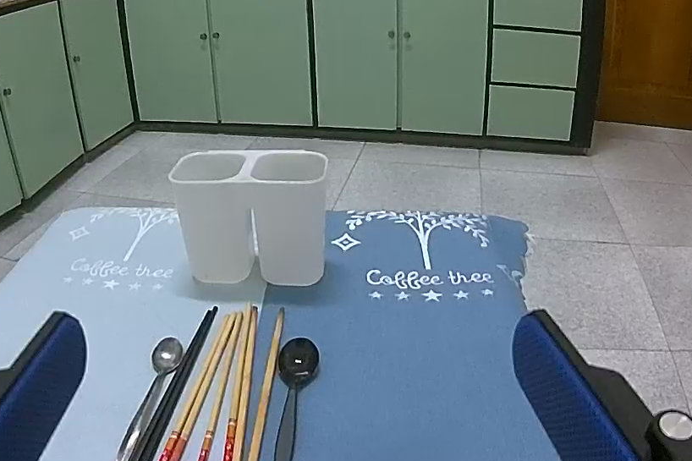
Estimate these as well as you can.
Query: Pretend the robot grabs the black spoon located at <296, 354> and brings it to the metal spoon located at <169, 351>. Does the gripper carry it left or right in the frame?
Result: left
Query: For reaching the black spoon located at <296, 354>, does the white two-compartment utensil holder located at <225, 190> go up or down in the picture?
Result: down
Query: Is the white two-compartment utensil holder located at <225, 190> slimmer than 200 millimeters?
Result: yes
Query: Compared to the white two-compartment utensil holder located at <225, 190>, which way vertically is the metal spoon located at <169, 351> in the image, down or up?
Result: down
